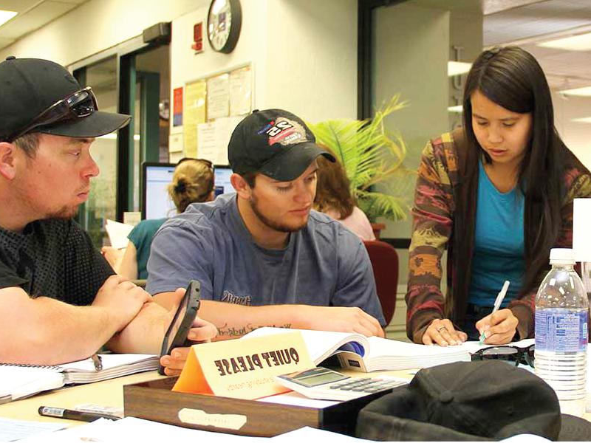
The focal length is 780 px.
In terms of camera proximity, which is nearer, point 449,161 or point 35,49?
point 449,161

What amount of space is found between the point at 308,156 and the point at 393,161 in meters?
2.78

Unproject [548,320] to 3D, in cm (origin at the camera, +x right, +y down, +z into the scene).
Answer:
(35, 14, 107)

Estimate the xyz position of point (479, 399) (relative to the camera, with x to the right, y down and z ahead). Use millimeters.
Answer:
(189, 182, 805)

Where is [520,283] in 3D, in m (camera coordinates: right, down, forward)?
(0.54, 0.15, 1.89)

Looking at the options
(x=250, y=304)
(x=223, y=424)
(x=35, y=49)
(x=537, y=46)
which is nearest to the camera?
(x=223, y=424)

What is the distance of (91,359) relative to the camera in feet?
4.59

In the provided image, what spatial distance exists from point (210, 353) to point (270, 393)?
98mm

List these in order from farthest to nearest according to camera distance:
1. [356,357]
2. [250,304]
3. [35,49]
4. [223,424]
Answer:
1. [35,49]
2. [250,304]
3. [356,357]
4. [223,424]

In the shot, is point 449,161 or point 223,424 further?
point 449,161

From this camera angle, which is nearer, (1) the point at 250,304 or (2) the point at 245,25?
(1) the point at 250,304

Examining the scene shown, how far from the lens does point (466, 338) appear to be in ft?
5.62

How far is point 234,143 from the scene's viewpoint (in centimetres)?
196

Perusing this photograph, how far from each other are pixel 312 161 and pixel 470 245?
1.44 ft

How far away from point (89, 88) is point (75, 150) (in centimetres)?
14

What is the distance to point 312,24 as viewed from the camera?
4.62m

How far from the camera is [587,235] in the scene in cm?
141

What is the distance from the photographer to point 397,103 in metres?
4.63

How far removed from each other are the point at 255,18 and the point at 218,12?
14.5 inches

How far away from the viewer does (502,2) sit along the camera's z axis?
4.11 meters

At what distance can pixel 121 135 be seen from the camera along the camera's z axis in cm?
647

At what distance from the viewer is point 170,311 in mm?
1631

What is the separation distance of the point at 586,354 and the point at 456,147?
993 mm
